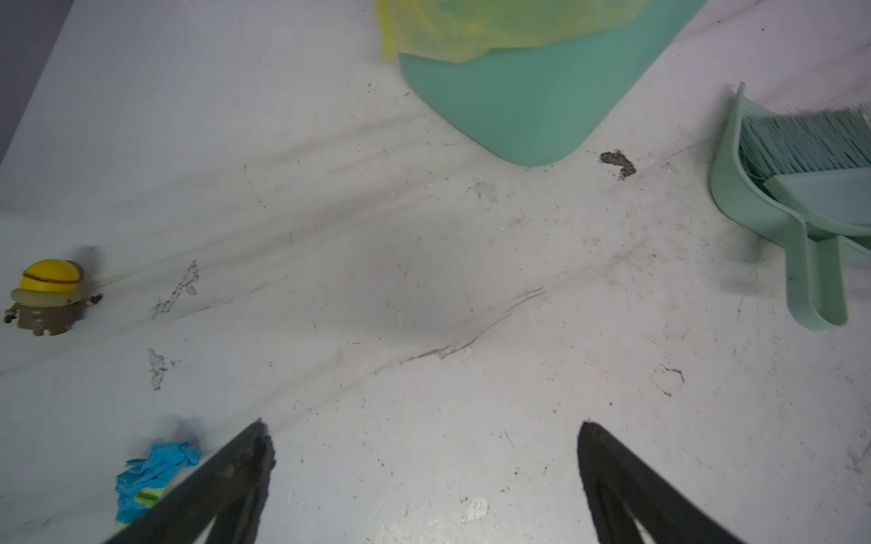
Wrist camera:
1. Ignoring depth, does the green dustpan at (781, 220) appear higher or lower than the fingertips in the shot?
Higher
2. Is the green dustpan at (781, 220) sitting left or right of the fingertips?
Right
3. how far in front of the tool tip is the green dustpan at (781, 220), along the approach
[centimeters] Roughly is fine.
16 centimeters
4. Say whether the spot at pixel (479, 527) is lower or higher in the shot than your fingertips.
Lower
